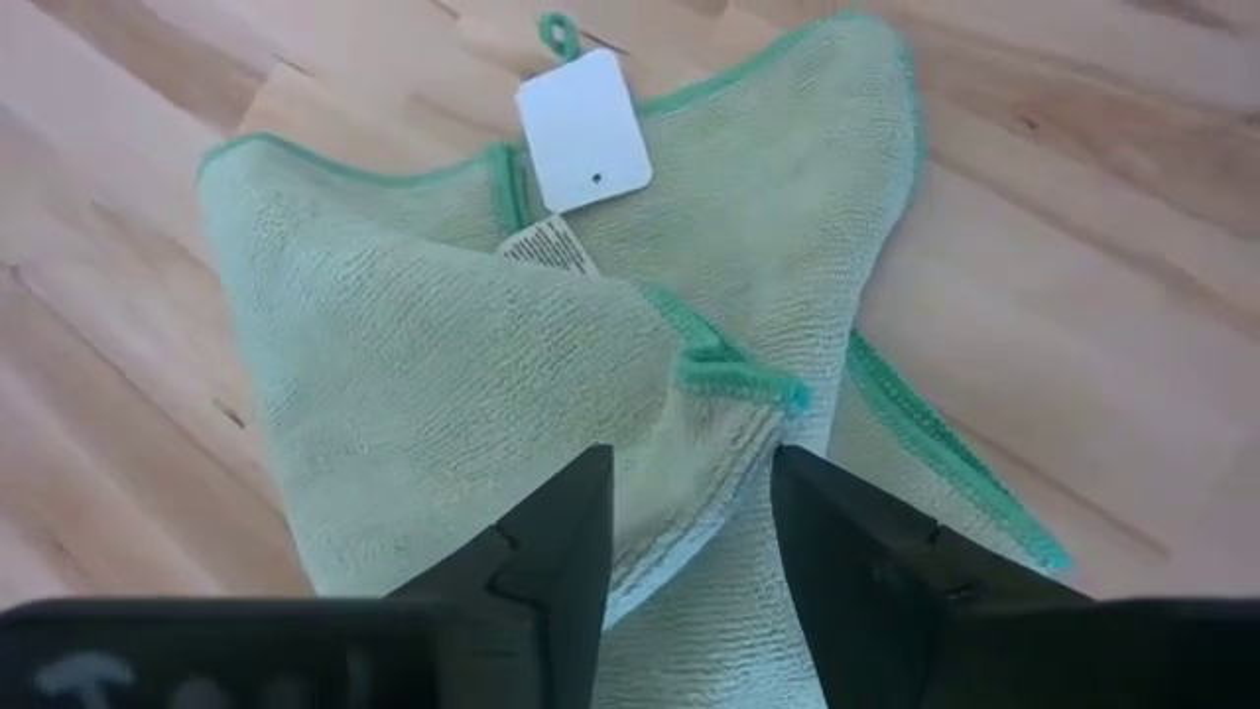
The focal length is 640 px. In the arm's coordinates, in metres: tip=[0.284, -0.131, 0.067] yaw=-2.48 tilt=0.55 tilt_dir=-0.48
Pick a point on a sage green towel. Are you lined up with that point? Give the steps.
Sage green towel: at (453, 337)
Where the gripper would land: (702, 464)
Offset right in the image ≈ -0.066 m
Offset up in the image ≈ 0.030 m
Image right, in the arm's axes = (cos(yaw), sin(yaw)) = (cos(-2.48), sin(-2.48)) = (-0.789, -0.614)
Image up, in the arm's axes = (-sin(yaw), cos(yaw)) = (0.614, -0.789)
Move = offset right * image right + offset up * image up = -0.066 * (-0.789, -0.614) + 0.030 * (0.614, -0.789) = (0.070, 0.017) m
Target = tip + move = (0.284, -0.131) + (0.070, 0.017) = (0.354, -0.114) m
Length of the move = sqrt(0.070^2 + 0.017^2) = 0.072 m
Lined up (within 0.02 m)? 0.072 >= 0.02, so no
